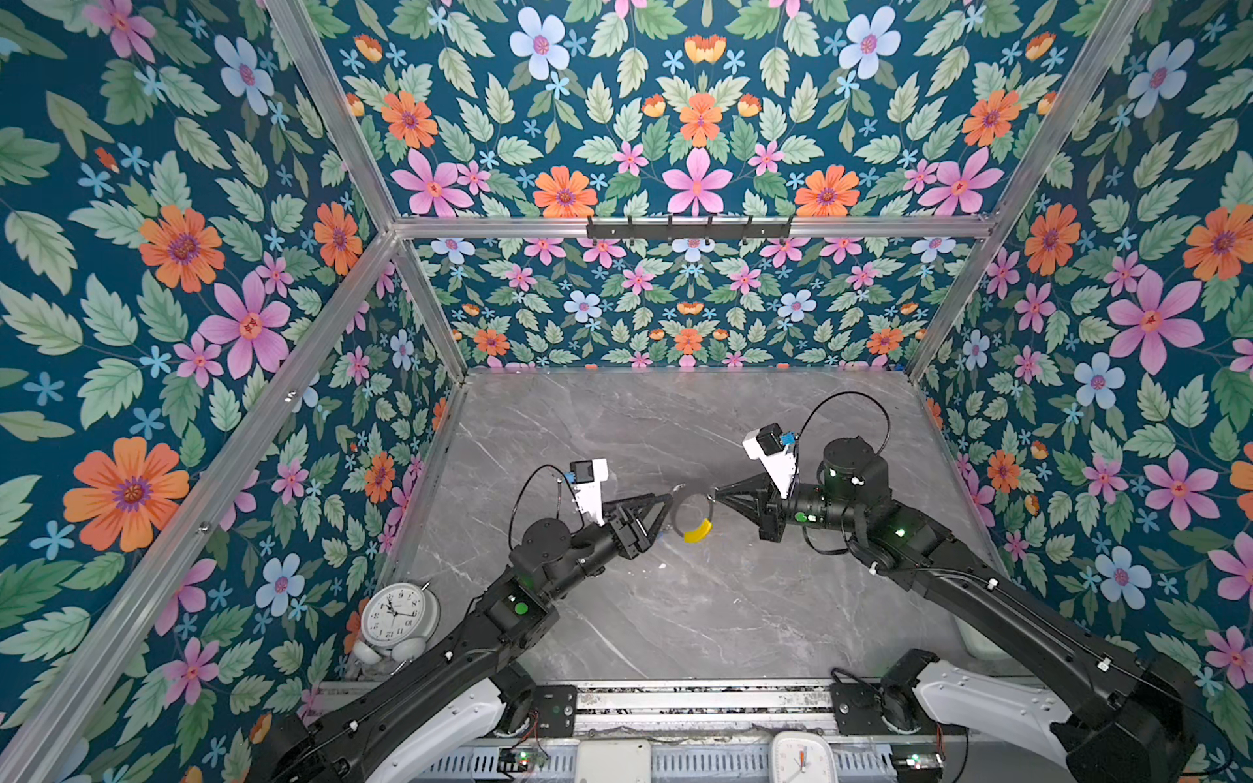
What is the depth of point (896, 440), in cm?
110.2
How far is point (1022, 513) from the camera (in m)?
0.920
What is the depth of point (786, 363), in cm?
126.5
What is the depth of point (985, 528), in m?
1.008
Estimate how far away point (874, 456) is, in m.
0.554
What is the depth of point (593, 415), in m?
1.142
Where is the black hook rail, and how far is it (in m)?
(631, 230), 0.940 m
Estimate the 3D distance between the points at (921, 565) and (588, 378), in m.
0.882
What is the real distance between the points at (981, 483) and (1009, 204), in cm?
56.0
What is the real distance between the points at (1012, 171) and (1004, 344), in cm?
32.0
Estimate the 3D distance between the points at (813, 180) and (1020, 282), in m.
0.445
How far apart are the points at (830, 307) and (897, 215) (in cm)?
24.0
